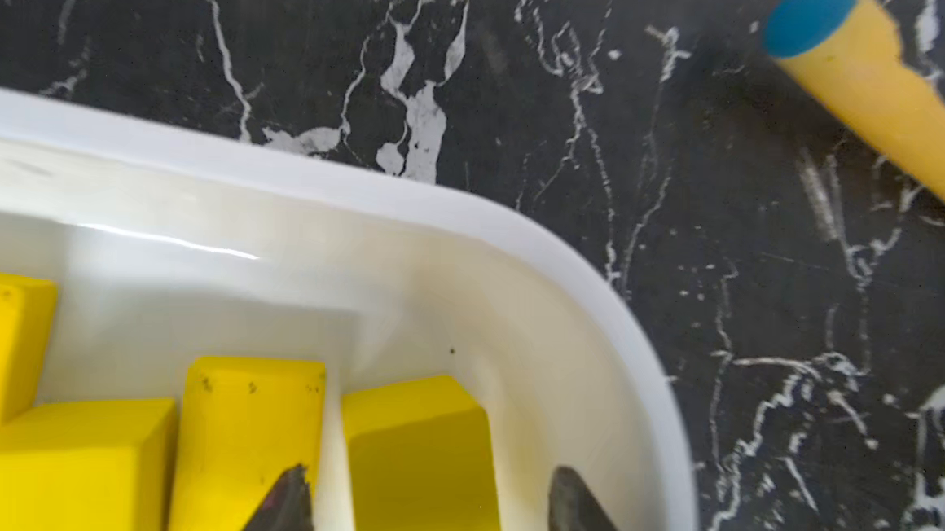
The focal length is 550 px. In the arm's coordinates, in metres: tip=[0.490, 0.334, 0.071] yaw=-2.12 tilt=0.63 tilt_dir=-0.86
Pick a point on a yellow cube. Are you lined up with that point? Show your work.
Yellow cube: pixel (416, 486)
Going straight down, the gripper lands at: (419, 467)
Offset right in the picture ≈ -0.001 m
Offset up in the picture ≈ -0.003 m
Picture right, in the arm's axes = (cos(yaw), sin(yaw)) = (cos(-2.12), sin(-2.12)) = (-0.522, -0.853)
Picture up, in the arm's axes = (-sin(yaw), cos(yaw)) = (0.853, -0.522)
Move = offset right × picture right + offset up × picture up = -0.001 × (-0.522, -0.853) + (-0.003) × (0.853, -0.522) = (-0.002, 0.002) m
Target = tip + move = (0.490, 0.334) + (-0.002, 0.002) = (0.488, 0.336) m
Length of the move = √((-0.002)² + 0.002²) = 0.003 m
Lined up (within 0.02 m)? 0.003 < 0.02, so yes
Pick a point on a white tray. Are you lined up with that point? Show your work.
White tray: pixel (587, 283)
Going straight down, the gripper lands at: (419, 467)
Offset right in the picture ≈ 0.021 m
Offset up in the picture ≈ 0.035 m
Picture right, in the arm's axes = (cos(yaw), sin(yaw)) = (cos(-2.12), sin(-2.12)) = (-0.522, -0.853)
Picture up, in the arm's axes = (-sin(yaw), cos(yaw)) = (0.853, -0.522)
Move = offset right × picture right + offset up × picture up = 0.021 × (-0.522, -0.853) + 0.035 × (0.853, -0.522) = (0.019, -0.036) m
Target = tip + move = (0.490, 0.334) + (0.019, -0.036) = (0.509, 0.298) m
Length of the move = √(0.019² + (-0.036)²) = 0.041 m
Lined up (within 0.02 m)? 0.041 ≥ 0.02, so no
